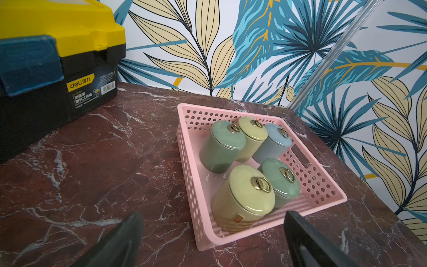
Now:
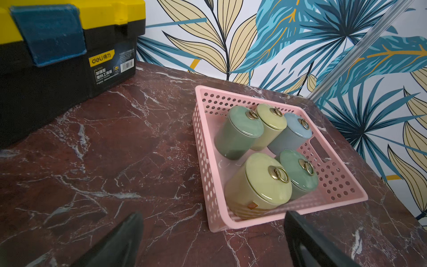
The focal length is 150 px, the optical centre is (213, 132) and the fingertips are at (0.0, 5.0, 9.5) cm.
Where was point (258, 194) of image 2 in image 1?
[243, 206]
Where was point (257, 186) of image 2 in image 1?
[240, 198]
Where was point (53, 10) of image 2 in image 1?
[28, 41]
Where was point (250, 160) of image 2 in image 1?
[233, 173]
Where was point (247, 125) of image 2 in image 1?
[229, 138]
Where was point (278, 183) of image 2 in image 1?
[261, 193]
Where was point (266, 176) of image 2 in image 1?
[249, 188]
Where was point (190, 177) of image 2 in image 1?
[176, 196]
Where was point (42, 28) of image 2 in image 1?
[15, 59]
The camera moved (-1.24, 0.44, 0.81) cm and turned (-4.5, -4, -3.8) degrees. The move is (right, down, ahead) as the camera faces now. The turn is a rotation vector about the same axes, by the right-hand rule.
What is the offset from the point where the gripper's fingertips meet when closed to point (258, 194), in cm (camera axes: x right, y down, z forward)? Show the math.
Match in image 1: (243, 206)
Lens distortion: small
Corrected for the turn = (243, 206) rotated by (4.5, 4, 3.8) degrees = (248, 195)
Disparity in x = 248 - 258 = -10 px
Pixels from centre = 248 - 213 = 35 px
Depth = (focal length * move right - pixels from centre * move ahead) / disparity = (150 * (-1.24) - 35 * 0.81) / (-10) = (-186 - 28.35) / (-10) = -214.35 / (-10) = 21.4 cm
Right of the camera: about 6.5 cm
Down from the camera: about 8.2 cm
From the fingertips = (right, down, depth) - fingertips = (6.5, 8.2, 21.4) - (0.0, 5.0, 9.5) = (6.5, 3.2, 11.9) cm
Between the fingers? no
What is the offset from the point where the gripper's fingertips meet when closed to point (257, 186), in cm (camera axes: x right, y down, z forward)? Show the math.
Match in image 1: (240, 198)
Lens distortion: small, but non-square pixels can throw off triangulation
Depth by eye: about 21.1 cm
Right of the camera: about 6.2 cm
Down from the camera: about 7.1 cm
From the fingertips = (right, down, depth) - fingertips = (6.2, 7.1, 21.1) - (0.0, 5.0, 9.5) = (6.2, 2.1, 11.6) cm
Between the fingers? no
